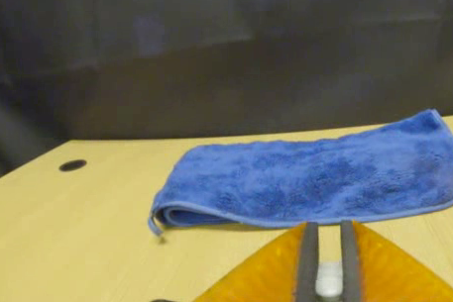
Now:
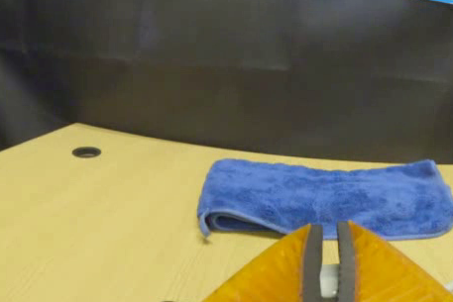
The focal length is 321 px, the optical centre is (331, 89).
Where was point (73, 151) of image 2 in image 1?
[61, 167]
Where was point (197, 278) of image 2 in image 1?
[138, 284]
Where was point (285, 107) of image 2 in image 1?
[262, 79]
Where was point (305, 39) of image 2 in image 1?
[265, 1]
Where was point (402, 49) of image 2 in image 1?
out of view
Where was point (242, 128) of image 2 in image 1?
[223, 111]
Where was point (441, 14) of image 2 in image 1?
out of view
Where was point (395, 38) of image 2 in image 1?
out of view
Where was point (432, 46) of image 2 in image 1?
out of view
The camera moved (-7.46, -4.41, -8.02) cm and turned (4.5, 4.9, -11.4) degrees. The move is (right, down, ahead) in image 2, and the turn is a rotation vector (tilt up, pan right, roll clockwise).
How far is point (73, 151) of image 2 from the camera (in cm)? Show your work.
Match in image 1: (61, 167)
Lens distortion: too large to triangulate
Depth ≈ 42.9 cm
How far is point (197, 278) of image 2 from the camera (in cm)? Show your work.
Match in image 1: (138, 284)
Lens distortion: too large to triangulate
Depth ≈ 22.1 cm
